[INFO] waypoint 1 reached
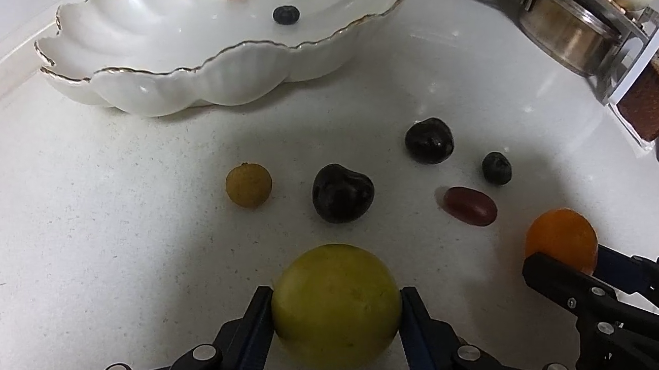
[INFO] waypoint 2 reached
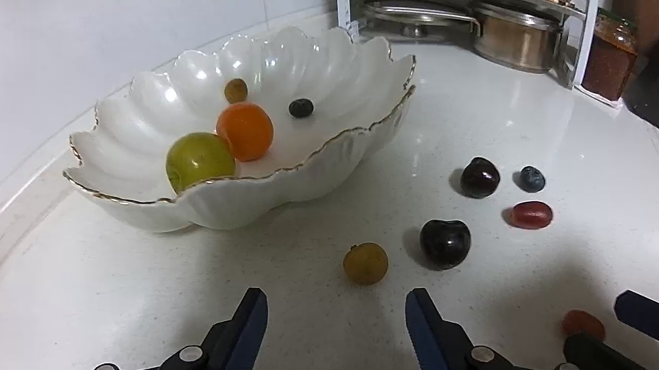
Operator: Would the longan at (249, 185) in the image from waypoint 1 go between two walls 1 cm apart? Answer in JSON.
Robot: {"result": false}
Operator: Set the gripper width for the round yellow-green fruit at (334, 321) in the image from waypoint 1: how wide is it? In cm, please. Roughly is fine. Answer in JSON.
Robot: {"result_cm": 4}
